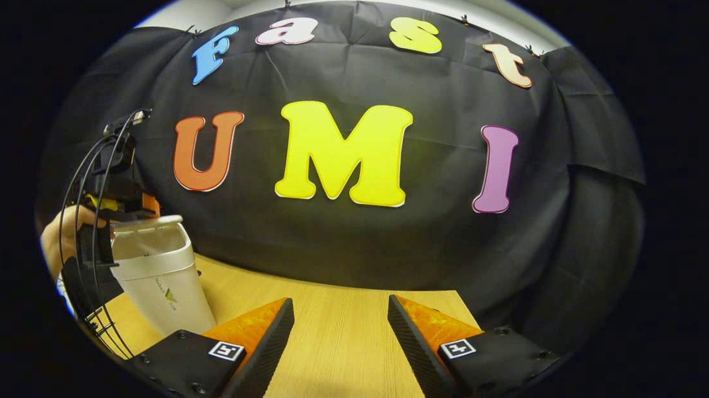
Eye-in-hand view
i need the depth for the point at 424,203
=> 21.8 in
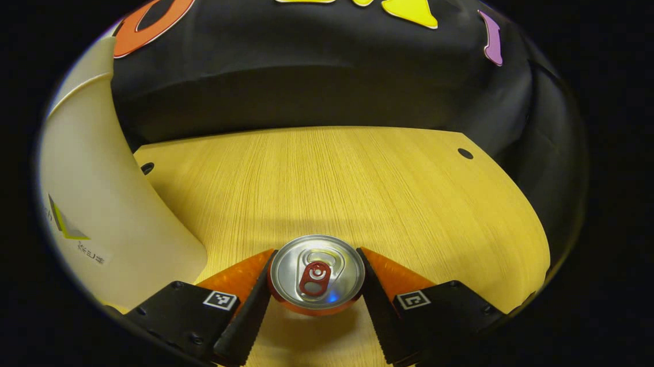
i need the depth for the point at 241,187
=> 10.3 in
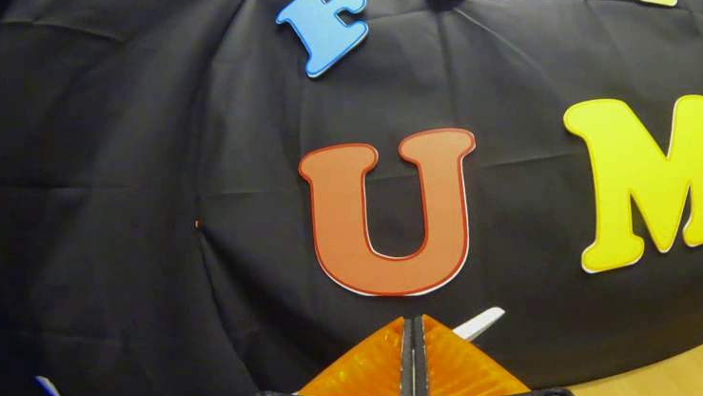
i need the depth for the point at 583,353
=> 12.4 in
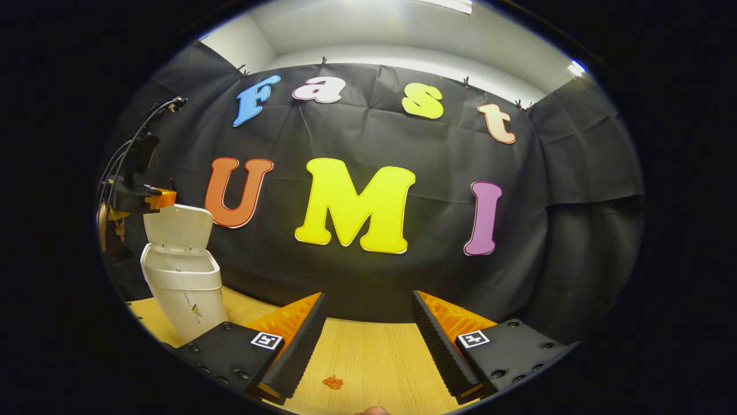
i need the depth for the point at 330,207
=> 22.3 in
